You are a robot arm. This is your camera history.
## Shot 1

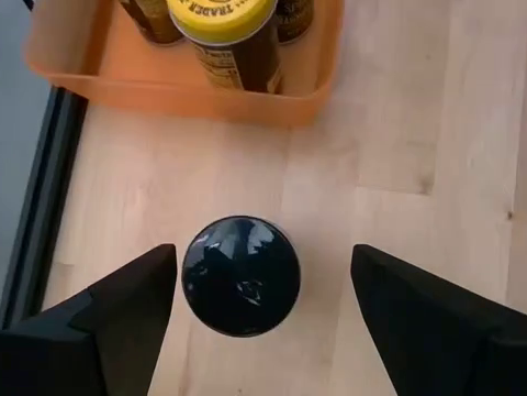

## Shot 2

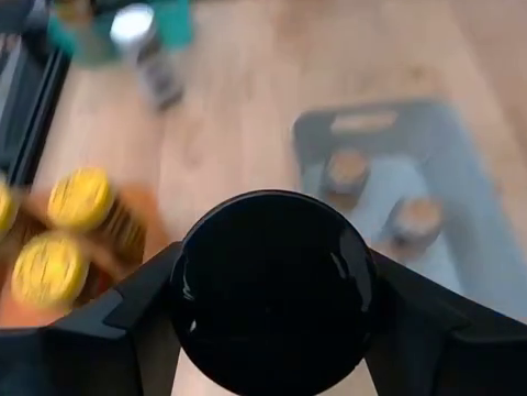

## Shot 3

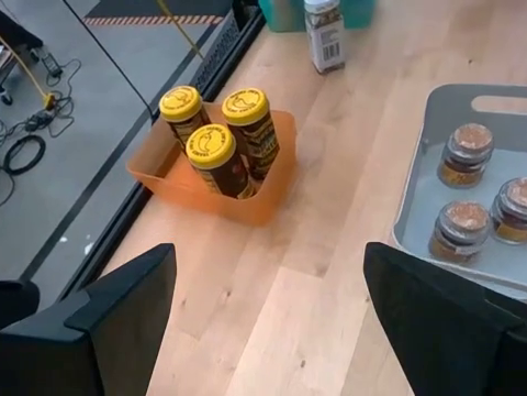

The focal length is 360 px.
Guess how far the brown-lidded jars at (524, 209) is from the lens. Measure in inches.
It's roughly 11.9 in from the lens.
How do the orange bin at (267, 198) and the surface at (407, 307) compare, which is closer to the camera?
The surface at (407, 307) is nearer.
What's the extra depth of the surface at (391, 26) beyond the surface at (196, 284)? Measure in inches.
6.9 in, approximately.
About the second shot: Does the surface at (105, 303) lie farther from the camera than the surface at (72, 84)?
nope
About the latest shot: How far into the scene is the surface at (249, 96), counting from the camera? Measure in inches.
About 14.7 in from the camera.
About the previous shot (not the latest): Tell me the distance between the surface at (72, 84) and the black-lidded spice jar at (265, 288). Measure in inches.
It comes to 20.2 in.
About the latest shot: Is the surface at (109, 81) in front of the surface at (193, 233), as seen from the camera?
nope
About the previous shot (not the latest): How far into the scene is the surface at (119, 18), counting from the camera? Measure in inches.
That's 14.3 in.
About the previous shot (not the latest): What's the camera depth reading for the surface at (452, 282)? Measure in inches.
Roughly 12.5 in from the viewpoint.
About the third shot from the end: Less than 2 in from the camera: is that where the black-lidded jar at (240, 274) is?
nope
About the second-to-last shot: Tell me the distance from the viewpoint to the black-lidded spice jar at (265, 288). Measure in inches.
The black-lidded spice jar at (265, 288) sits about 3.1 in away.
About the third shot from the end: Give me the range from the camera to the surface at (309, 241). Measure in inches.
Around 9.3 in.
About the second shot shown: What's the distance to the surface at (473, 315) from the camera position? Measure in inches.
Roughly 2.6 in.
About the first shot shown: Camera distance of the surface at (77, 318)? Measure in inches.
2.4 in, roughly.
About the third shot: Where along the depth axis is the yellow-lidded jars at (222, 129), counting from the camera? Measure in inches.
I'd say 13.9 in.
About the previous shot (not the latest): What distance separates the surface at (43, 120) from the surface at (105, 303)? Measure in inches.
About 18.3 in apart.
